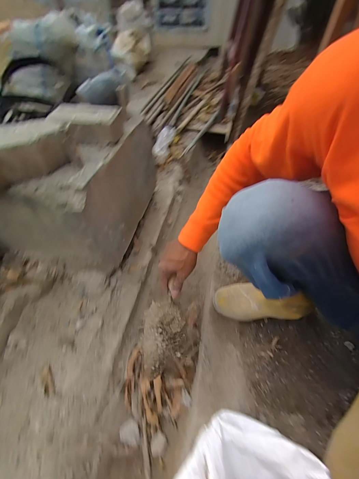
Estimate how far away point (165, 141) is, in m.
1.200
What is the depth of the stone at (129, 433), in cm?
55.7
